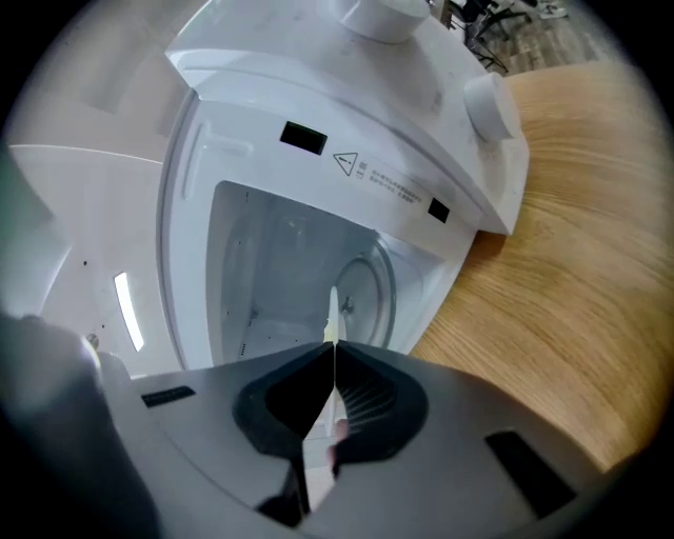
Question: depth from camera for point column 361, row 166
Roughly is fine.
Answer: 8 centimeters

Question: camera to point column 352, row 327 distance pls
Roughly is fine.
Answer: 25 centimeters

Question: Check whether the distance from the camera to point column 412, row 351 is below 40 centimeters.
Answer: yes

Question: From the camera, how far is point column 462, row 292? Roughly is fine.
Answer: 15 centimeters

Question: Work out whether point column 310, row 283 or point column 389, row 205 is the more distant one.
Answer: point column 310, row 283

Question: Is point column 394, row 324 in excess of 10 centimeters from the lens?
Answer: yes

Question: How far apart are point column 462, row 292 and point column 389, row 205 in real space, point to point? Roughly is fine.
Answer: 14 centimeters

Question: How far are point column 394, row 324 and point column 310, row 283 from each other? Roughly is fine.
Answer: 22 centimeters

